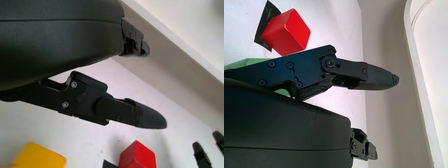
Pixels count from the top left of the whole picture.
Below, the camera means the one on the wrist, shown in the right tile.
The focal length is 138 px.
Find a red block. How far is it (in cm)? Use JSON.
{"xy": [286, 31], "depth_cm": 18.9}
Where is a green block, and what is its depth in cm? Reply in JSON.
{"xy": [245, 62], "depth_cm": 13.1}
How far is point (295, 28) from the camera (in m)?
0.203
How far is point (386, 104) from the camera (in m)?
0.704
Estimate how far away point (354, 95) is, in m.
0.555
